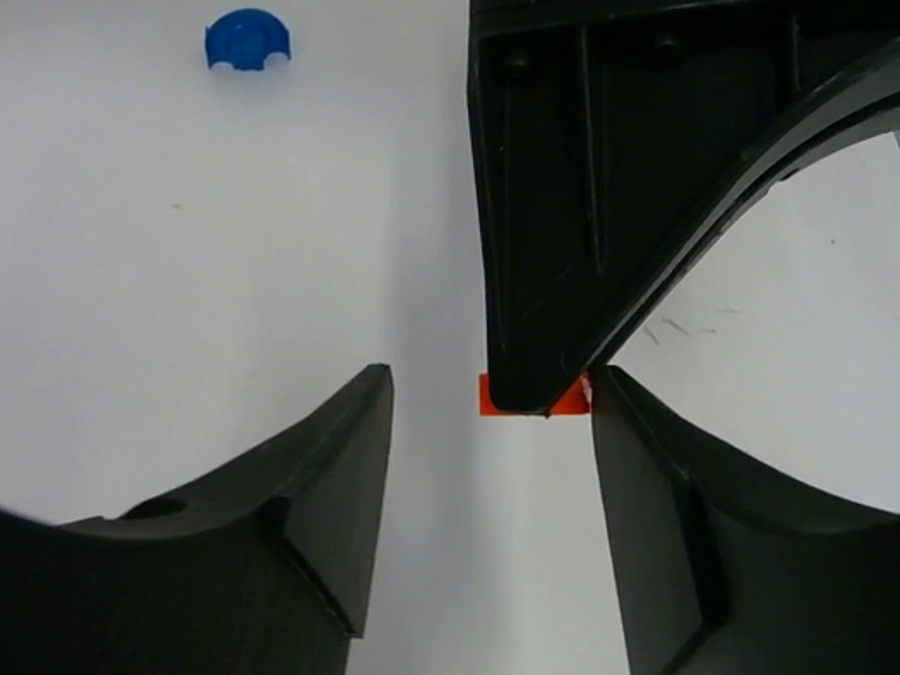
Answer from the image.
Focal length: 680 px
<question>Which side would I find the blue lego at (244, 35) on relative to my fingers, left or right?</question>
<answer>Left.</answer>
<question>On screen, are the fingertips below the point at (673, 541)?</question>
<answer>No.</answer>
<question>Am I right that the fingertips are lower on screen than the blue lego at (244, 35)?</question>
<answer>Yes.</answer>
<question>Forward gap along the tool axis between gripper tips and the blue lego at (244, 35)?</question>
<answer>0.287 meters.</answer>
